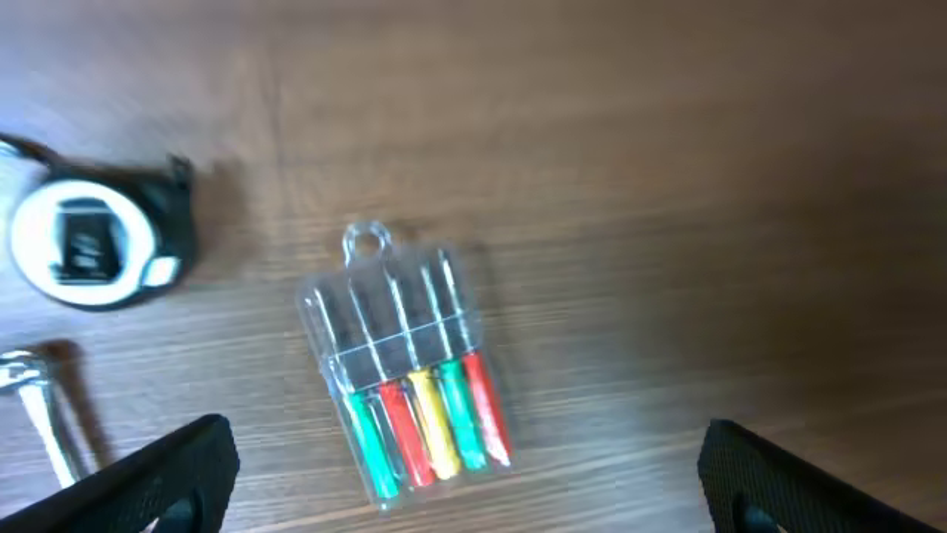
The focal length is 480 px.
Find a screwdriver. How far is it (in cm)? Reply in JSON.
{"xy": [481, 387], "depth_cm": 23.8}
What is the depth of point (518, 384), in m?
0.24
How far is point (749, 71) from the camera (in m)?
0.24
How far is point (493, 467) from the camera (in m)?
0.25
